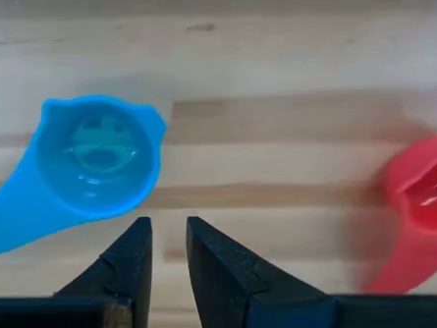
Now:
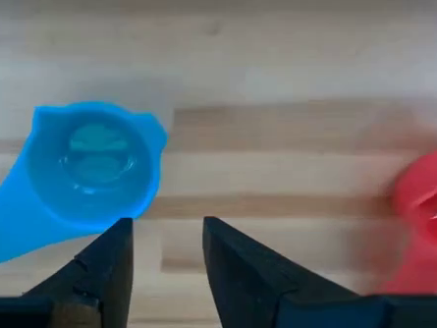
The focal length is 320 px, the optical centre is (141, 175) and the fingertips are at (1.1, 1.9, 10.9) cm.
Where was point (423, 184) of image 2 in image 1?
[409, 170]
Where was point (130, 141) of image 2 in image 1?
[132, 133]
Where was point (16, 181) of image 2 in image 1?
[24, 173]
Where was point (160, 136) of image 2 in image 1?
[160, 127]
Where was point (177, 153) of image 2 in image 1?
[177, 144]
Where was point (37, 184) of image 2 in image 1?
[44, 174]
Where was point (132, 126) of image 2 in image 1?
[133, 118]
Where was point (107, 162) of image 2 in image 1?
[110, 153]
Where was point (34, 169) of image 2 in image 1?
[42, 161]
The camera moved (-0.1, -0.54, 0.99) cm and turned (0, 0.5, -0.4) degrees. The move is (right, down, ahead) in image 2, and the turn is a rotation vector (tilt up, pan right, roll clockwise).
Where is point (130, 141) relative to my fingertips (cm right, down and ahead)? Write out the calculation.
Match in image 1: (132, 133)
Lens distortion: small
Without the rotation = (132, 133) rotated by (0, -0.5, 0.4) degrees = (129, 133)
Disparity in y = 133 − 141 = -8 px, too small to triangulate
Estimated depth ≈ 15.4 cm
Right of the camera = (x − centre x) × depth / focal length = (130 − 141) × 15.4 / 320 = -0.5 cm
Down from the camera = (y − centre y) × depth / focal length = (141 − 175) × 15.4 / 320 = -1.6 cm
From the fingertips = (right, down, depth) − fingertips = (-0.5, -1.6, 15.4) − (1.1, 1.9, 10.9) = (-1.6, -3.5, 4.5) cm
Between the fingers? no
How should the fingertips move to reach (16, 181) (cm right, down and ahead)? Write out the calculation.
Match in image 1: (24, 173)
Lens distortion: small
Without the rotation = (24, 173) rotated by (0, -0.5, 0.4) degrees = (21, 172)
Disparity in y = 172 − 181 = -9 px, too small to triangulate
Estimated depth ≈ 15.6 cm
Right of the camera = (x − centre x) × depth / focal length = (16 − 141) × 15.6 / 320 = -6.1 cm
Down from the camera = (y − centre y) × depth / focal length = (181 − 175) × 15.6 / 320 = 0.3 cm
From the fingertips = (right, down, depth) − fingertips = (-6.1, 0.3, 15.6) − (1.1, 1.9, 10.9) = (-7.2, -1.6, 4.7) cm
Between the fingers? no
